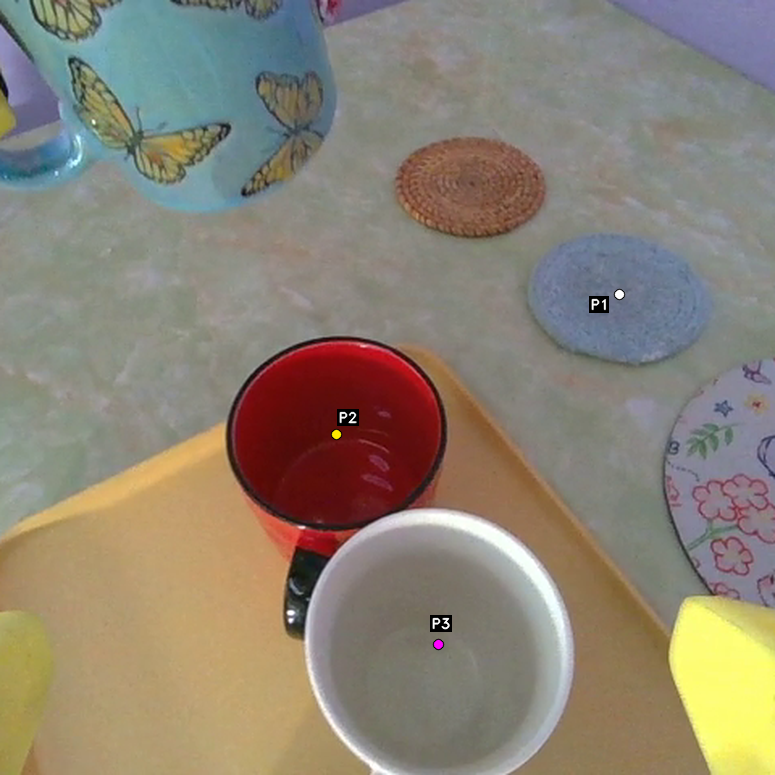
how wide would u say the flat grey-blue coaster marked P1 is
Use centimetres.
Around 11 cm.
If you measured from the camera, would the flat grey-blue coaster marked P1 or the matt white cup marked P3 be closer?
The matt white cup.
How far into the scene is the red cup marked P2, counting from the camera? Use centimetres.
Around 33 cm.
